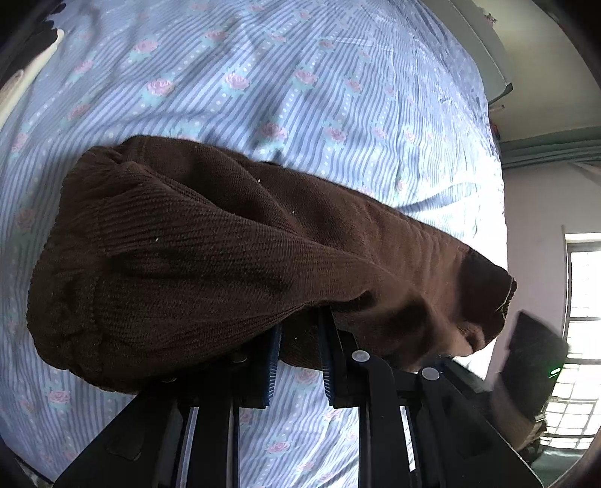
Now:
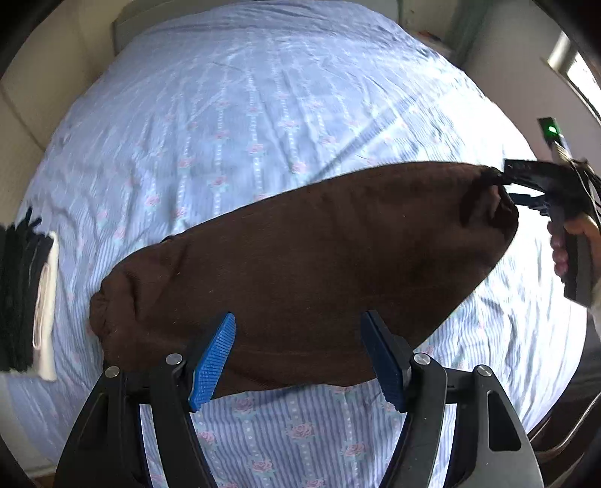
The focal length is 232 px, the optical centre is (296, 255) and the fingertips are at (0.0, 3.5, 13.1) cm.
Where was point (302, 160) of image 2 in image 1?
[408, 183]
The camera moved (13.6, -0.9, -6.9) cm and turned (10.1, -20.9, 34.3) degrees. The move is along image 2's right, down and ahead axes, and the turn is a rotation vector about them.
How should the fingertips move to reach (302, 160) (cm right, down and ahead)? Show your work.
Match in image 1: (408, 183)
Lens distortion: significant, but it mostly cancels in the depth
With the camera's turn undone = (408, 183) rotated by (-10.1, 20.9, -34.3) degrees = (455, 128)
Disparity in x = 455 - 302 = 153 px
Pixels from centre = 455 - 296 = 159 px
Depth = (focal length * move right - pixels from centre * move ahead) / disparity = (232 * 13.6 - 159 * (-6.9)) / 153 = (3155.2 - (-1097.1)) / 153 = 4252.3 / 153 = 27.8 cm
Right of the camera: about 0.8 cm
Down from the camera: about -12.2 cm
Offset = (right, down, depth) - fingertips = (0.8, -12.2, 27.8) - (0.0, 3.5, 13.1) = (0.8, -15.7, 14.7) cm
Is that point where the fingertips would close? no
